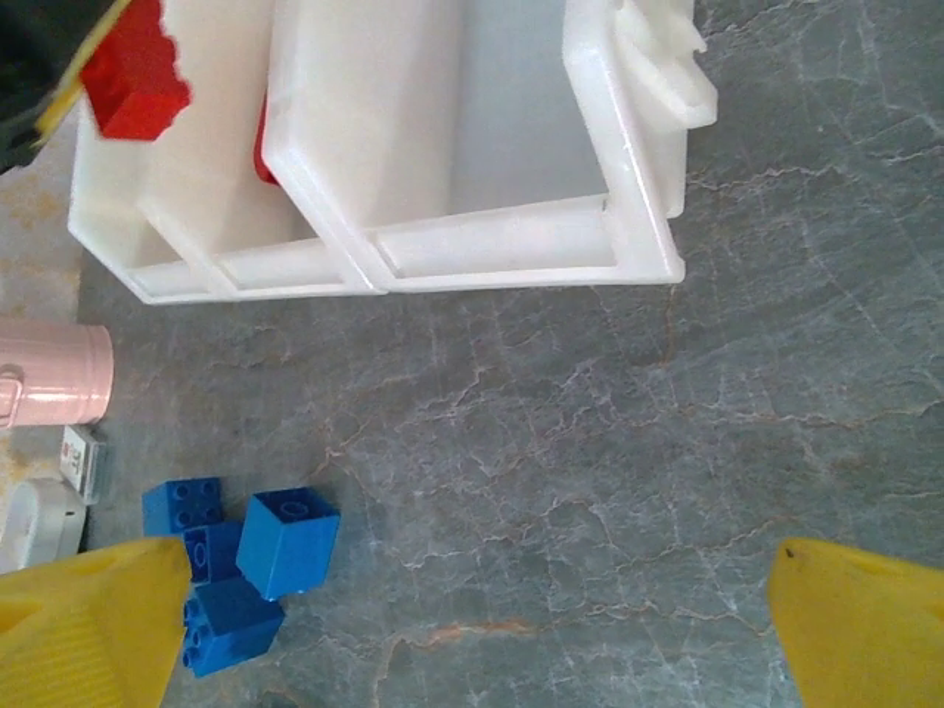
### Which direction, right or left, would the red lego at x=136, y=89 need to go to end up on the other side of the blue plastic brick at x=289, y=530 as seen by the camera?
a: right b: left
a: right

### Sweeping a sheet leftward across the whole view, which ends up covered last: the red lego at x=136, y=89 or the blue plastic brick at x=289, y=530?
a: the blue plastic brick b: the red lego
b: the red lego

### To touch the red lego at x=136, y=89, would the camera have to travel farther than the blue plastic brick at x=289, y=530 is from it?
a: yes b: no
b: no

